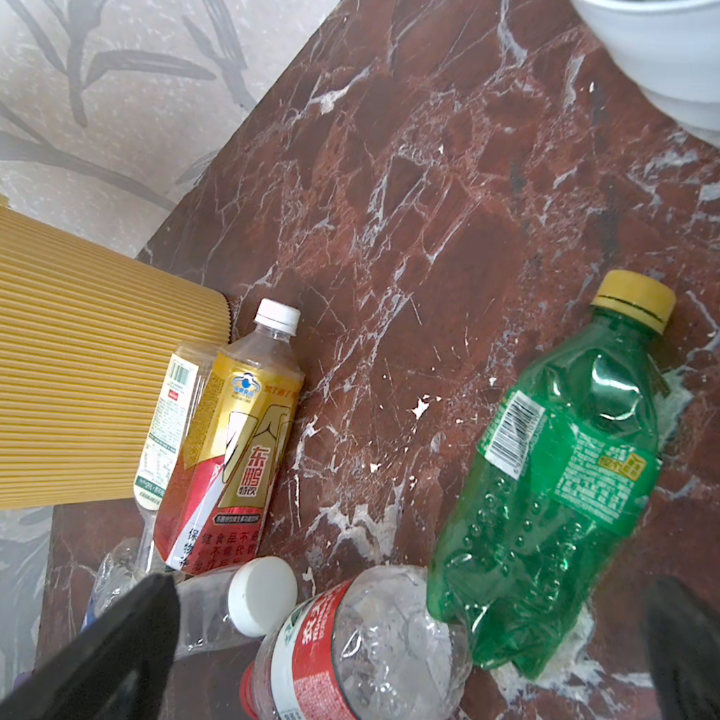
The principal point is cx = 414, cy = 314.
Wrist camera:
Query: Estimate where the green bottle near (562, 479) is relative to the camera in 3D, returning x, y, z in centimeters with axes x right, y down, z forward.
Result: 6.6, 5.8, 19.4
